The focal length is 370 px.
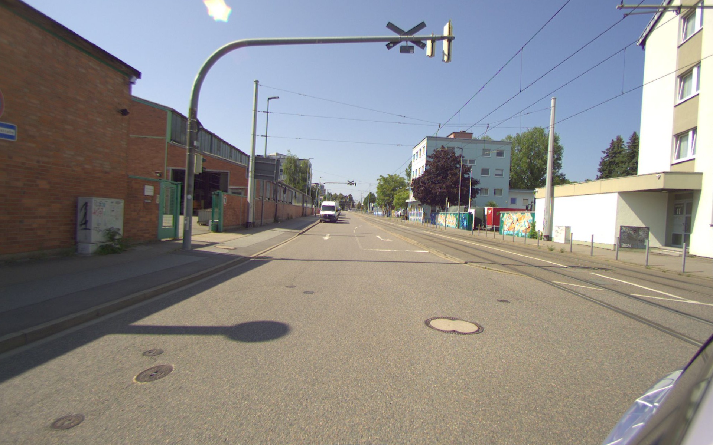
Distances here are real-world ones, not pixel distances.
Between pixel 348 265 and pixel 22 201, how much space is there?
751cm

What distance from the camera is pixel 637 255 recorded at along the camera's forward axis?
51.4 ft

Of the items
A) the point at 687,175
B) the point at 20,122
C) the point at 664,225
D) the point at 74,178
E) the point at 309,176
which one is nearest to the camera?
the point at 20,122

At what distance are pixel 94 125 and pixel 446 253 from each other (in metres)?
11.5

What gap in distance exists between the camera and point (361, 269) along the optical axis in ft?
31.6

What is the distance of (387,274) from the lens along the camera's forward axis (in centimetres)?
887

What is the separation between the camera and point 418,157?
69972 millimetres

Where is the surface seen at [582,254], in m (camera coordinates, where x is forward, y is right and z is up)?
(16.57, 10.37, -1.57)

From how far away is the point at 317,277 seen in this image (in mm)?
8307

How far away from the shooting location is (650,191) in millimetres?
18059

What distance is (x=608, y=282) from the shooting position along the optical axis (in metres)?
8.71

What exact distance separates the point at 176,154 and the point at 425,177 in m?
35.9

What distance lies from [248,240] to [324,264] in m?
6.87

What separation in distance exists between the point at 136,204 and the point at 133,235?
0.93 metres

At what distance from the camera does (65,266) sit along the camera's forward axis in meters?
7.50

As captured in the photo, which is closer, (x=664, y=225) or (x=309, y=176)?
(x=664, y=225)

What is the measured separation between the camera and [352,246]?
1670cm

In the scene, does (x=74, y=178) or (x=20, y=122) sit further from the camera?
(x=74, y=178)

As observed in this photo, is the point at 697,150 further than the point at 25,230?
Yes

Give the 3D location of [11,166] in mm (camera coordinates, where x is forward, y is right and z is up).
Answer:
(7434, -6864, 1006)

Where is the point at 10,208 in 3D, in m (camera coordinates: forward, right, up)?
(7.48, -6.93, 0.18)

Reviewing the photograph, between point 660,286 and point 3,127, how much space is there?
45.8ft

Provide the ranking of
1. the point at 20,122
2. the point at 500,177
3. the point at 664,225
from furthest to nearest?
the point at 500,177 > the point at 664,225 > the point at 20,122
